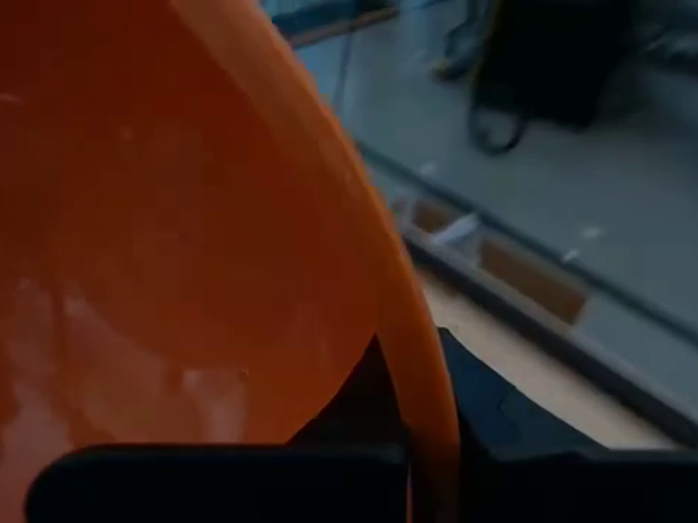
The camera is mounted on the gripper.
[INFO] which nearer pixel 492,398 or pixel 495,169: pixel 492,398
[INFO] pixel 236,320 observed depth: 139 mm
[INFO] depth of pixel 220,202: 130 mm
